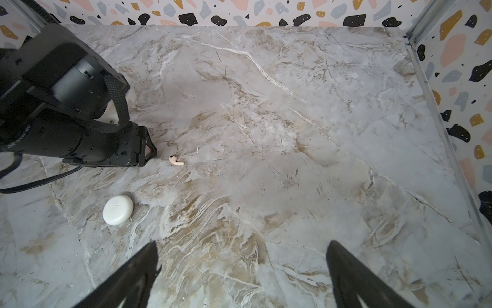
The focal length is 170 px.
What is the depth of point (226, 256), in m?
0.285
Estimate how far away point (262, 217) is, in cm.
30.5
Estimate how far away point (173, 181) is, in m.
0.342
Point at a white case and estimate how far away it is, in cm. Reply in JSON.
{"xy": [118, 210], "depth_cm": 30.7}
